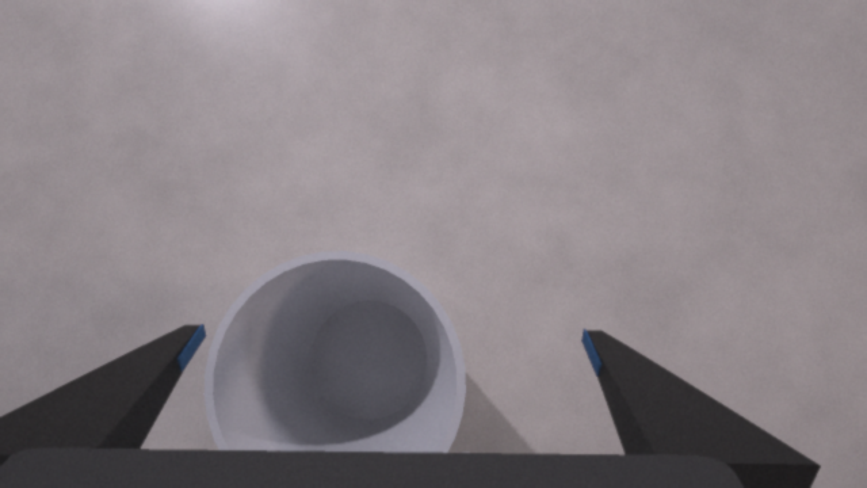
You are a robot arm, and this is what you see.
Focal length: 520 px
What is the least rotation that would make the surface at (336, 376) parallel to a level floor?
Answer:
0°
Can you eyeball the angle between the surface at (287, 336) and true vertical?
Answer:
10°
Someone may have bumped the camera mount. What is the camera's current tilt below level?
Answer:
83°
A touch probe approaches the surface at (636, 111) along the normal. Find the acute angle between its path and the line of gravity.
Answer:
0°
